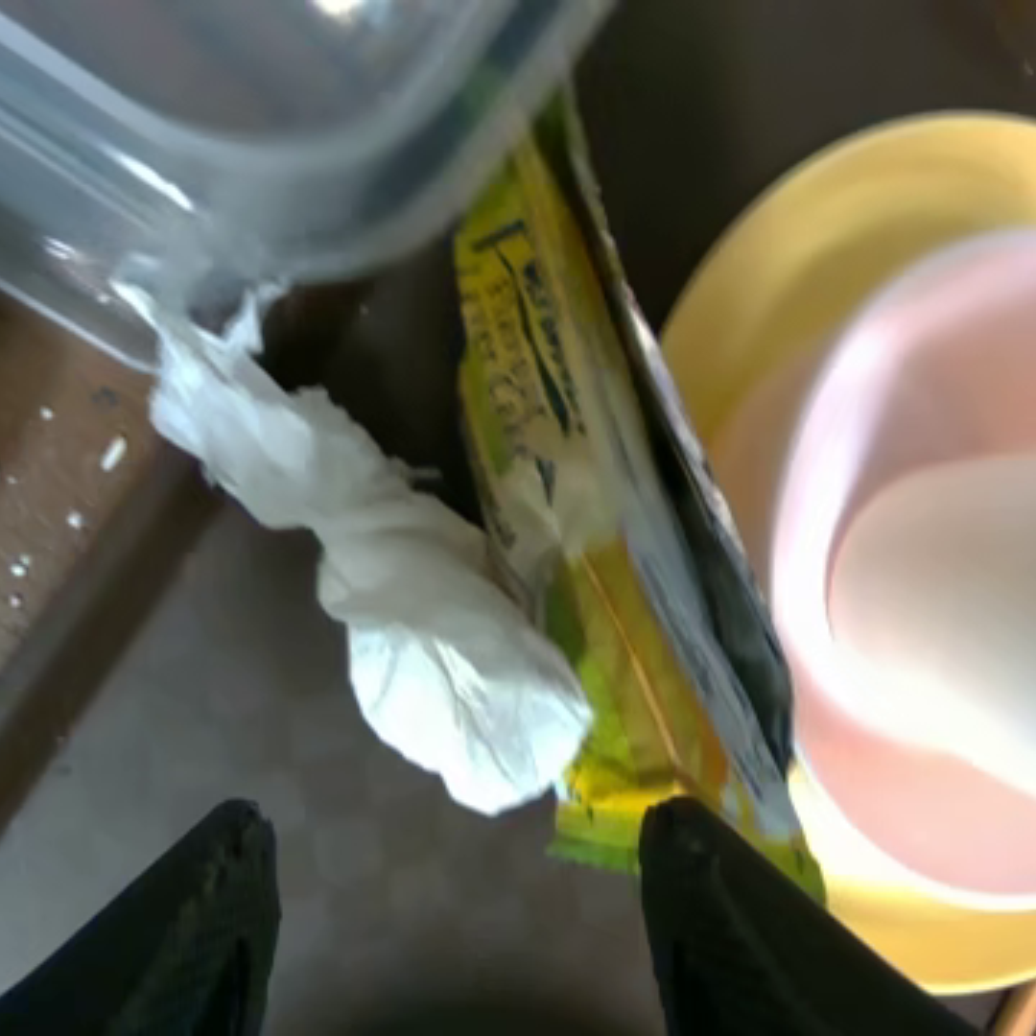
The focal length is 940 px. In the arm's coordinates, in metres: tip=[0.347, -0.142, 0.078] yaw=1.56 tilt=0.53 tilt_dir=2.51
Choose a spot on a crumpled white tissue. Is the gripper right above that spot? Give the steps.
Crumpled white tissue: pixel (421, 657)
Spot straight below the gripper: (298, 686)
Gap right in the image ≈ 0.015 m
Gap up in the image ≈ 0.010 m
Image right, in the arm's axes = (cos(yaw), sin(yaw)) = (cos(1.56), sin(1.56)) = (0.011, 1.000)
Image up, in the arm's axes = (-sin(yaw), cos(yaw)) = (-1.000, 0.011)
Move = gap right × image right + gap up × image up = 0.015 × (0.011, 1.000) + 0.010 × (-1.000, 0.011) = (-0.010, 0.015) m
New position = tip + move = (0.347, -0.142) + (-0.010, 0.015) = (0.337, -0.127) m
Length of the move = √((-0.010)² + 0.015²) = 0.018 m
Lined up (within 0.02 m)? 0.018 < 0.02, so yes
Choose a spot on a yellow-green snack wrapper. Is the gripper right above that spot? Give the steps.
Yellow-green snack wrapper: pixel (574, 576)
Spot straight below the gripper: (298, 686)
Gap right in the image ≈ 0.039 m
Gap up in the image ≈ 0.023 m
Image right, in the arm's axes = (cos(yaw), sin(yaw)) = (cos(1.56), sin(1.56)) = (0.011, 1.000)
Image up, in the arm's axes = (-sin(yaw), cos(yaw)) = (-1.000, 0.011)
Move = gap right × image right + gap up × image up = 0.039 × (0.011, 1.000) + 0.023 × (-1.000, 0.011) = (-0.023, 0.039) m
New position = tip + move = (0.347, -0.142) + (-0.023, 0.039) = (0.324, -0.103) m
Length of the move = √((-0.023)² + 0.039²) = 0.045 m
Lined up (within 0.02 m)? 0.045 ≥ 0.02, so no
